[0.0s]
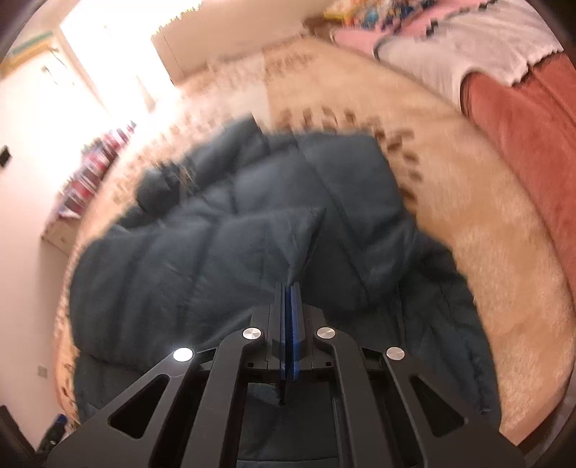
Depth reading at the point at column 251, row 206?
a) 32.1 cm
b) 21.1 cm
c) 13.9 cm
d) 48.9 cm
b
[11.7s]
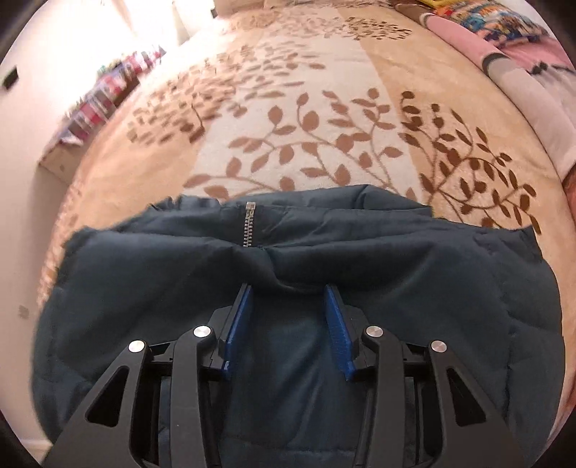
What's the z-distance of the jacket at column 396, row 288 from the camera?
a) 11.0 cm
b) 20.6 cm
a
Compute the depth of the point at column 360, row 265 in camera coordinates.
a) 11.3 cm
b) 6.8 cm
a
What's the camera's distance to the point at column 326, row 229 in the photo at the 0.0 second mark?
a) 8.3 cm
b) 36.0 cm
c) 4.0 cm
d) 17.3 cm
d
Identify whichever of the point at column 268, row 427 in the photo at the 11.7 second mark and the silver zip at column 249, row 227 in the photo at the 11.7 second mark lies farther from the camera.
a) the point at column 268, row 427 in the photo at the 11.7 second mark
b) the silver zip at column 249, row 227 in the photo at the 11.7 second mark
b
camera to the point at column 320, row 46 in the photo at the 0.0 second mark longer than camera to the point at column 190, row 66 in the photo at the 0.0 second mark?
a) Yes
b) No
b
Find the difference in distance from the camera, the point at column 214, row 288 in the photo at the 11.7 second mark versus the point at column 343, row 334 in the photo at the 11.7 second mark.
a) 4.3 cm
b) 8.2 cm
a
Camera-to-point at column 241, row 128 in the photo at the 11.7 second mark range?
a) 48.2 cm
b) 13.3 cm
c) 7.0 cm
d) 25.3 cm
d
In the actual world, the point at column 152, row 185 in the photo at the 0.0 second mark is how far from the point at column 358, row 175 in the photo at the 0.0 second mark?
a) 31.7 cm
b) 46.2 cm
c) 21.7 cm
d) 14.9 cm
a
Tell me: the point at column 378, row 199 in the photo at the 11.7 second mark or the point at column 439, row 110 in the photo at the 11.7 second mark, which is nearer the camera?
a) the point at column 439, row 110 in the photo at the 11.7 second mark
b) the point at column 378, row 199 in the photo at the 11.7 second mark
b
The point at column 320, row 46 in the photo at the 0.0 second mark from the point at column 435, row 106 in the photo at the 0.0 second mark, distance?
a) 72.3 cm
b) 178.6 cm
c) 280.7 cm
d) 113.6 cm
a
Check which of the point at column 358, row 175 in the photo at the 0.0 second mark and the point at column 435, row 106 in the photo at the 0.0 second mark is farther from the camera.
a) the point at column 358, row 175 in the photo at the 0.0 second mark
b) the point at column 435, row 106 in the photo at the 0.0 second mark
b
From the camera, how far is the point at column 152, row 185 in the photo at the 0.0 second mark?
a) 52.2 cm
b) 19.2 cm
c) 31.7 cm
c
